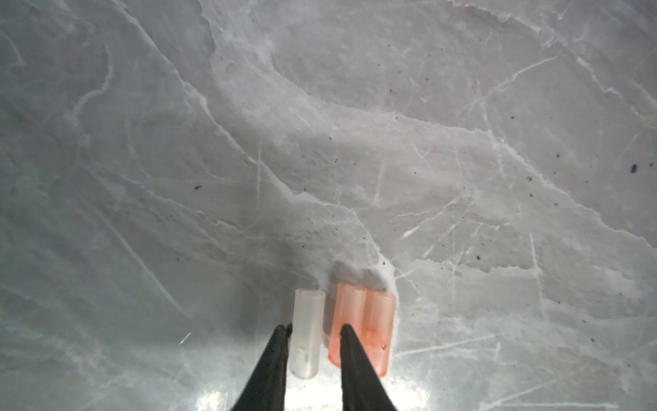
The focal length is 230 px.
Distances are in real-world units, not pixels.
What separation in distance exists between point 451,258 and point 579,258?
0.092m

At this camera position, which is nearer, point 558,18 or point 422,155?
point 422,155

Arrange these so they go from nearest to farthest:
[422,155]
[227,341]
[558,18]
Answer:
[227,341] → [422,155] → [558,18]

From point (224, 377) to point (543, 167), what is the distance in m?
0.225

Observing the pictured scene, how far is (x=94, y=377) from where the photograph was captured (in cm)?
10.8

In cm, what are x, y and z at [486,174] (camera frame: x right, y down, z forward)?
(10.8, -2.0, 14.4)

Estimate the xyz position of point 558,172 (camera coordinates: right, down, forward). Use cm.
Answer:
(16.1, -2.2, 15.2)

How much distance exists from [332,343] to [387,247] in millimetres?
56

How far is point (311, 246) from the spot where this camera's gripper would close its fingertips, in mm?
45

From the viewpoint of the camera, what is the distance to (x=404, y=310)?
13.1 cm

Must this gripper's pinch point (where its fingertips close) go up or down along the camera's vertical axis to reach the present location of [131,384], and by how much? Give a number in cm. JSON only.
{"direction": "down", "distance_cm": 2.8}

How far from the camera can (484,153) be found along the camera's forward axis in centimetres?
14.5

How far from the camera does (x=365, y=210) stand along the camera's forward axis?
13.1 cm

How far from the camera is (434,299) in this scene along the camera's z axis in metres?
0.134

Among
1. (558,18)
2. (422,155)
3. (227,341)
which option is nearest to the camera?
(227,341)

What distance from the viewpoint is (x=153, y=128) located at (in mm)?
118

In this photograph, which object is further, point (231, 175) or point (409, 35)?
point (409, 35)

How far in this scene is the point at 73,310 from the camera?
108mm

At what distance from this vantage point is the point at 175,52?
4.81 inches

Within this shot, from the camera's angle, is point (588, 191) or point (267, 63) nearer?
point (267, 63)

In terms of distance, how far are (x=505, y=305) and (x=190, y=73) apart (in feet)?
0.727

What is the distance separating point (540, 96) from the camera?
154 mm

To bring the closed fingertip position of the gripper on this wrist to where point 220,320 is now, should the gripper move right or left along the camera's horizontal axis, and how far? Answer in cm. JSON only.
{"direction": "left", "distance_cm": 4.7}

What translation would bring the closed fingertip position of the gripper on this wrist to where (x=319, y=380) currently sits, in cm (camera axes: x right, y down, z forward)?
(0.3, 3.4, 2.8)

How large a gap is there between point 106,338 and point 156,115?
10.5 centimetres

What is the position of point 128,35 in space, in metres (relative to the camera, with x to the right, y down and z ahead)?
(-0.097, -0.084, 0.119)

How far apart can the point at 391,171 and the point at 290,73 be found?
7.8cm
